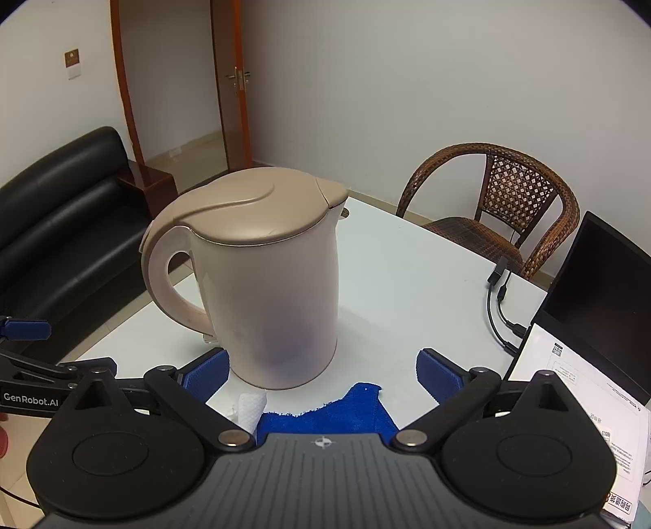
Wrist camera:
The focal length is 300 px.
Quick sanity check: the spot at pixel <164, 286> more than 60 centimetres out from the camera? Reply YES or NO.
NO

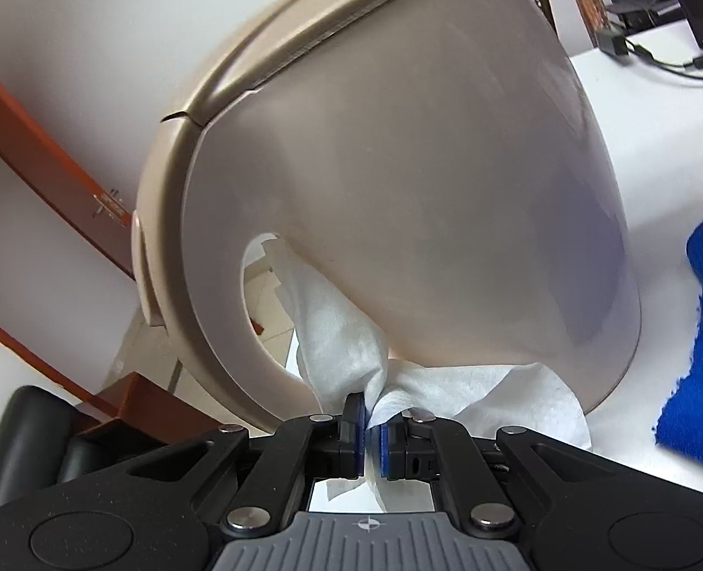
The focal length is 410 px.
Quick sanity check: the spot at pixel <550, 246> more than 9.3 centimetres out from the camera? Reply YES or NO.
YES

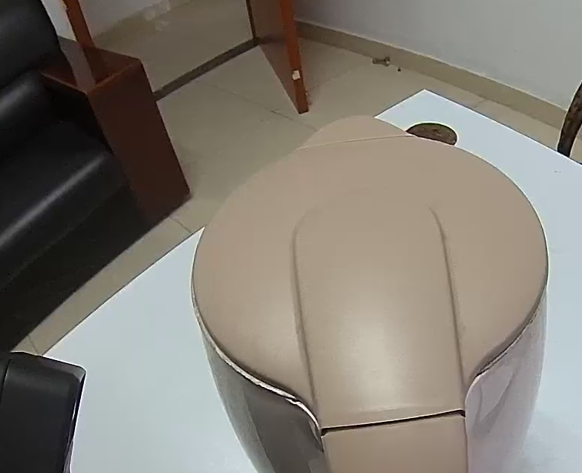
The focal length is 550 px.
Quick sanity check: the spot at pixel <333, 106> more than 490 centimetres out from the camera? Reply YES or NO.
NO

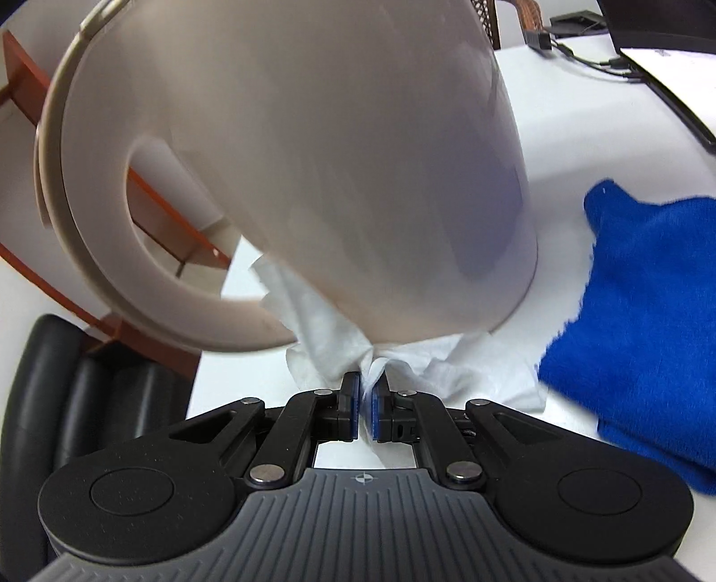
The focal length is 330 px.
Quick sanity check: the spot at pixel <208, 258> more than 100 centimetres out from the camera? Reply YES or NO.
YES

